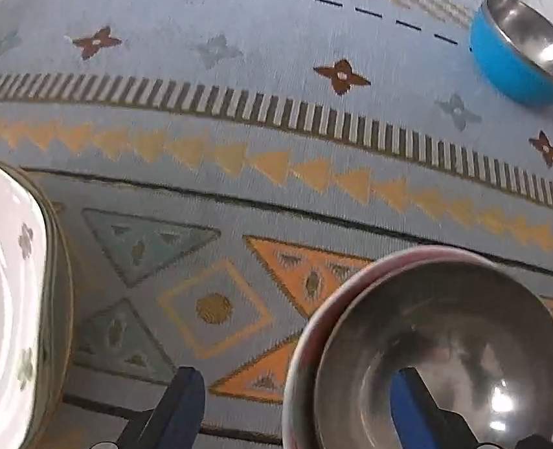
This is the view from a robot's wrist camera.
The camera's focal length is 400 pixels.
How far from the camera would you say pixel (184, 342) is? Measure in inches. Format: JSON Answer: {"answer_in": 7.8}
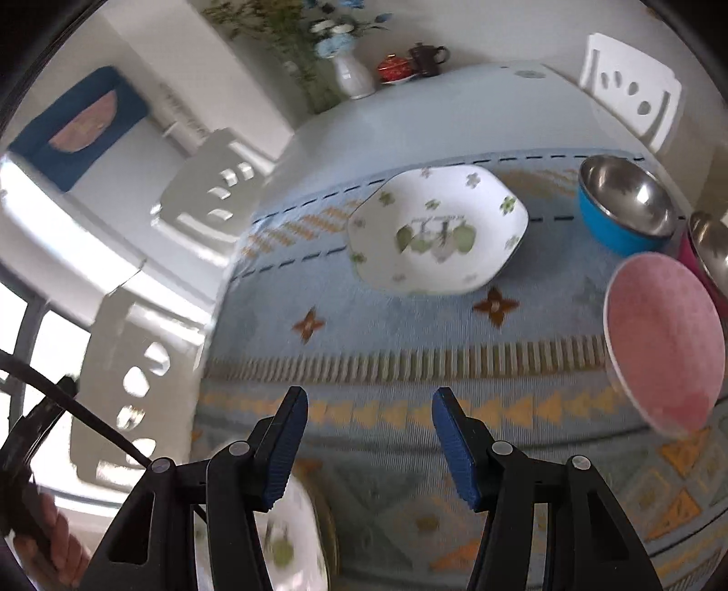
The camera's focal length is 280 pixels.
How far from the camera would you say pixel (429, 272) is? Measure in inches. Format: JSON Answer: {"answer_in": 10.7}
